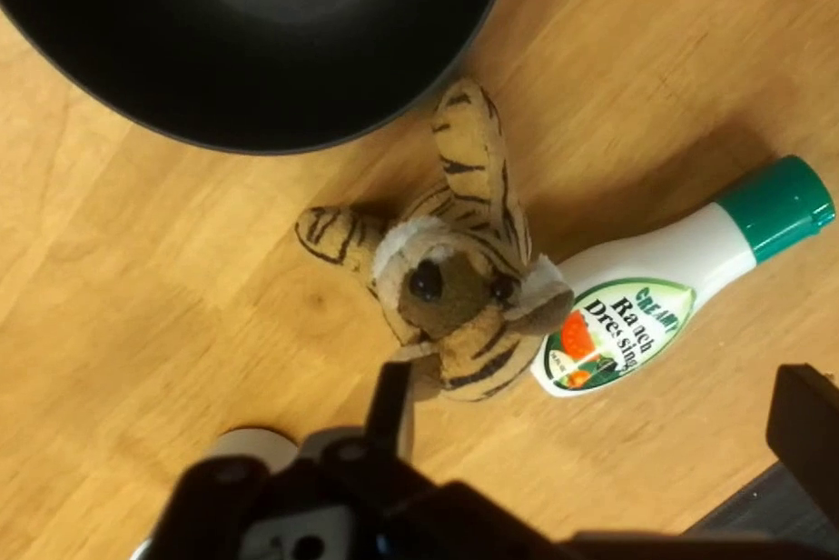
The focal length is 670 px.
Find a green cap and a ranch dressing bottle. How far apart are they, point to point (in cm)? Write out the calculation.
Green cap: at (779, 205), depth ≈ 27.8 cm
Ranch dressing bottle: at (642, 277), depth ≈ 28.5 cm
Difference across the image ≈ 6.3 cm
Depth difference = 28.5 - 27.8 = 0.7 cm
Total distance = sqrt(difference across the image^2 + depth difference^2) = sqrt(6.3^2 + 0.7^2) = 6.3 cm
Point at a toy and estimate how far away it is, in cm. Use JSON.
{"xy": [473, 298], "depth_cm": 20.4}
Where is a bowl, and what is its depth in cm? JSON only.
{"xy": [259, 68], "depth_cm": 26.2}
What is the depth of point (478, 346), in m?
0.205
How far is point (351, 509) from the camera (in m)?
0.105
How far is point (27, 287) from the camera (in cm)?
31.5
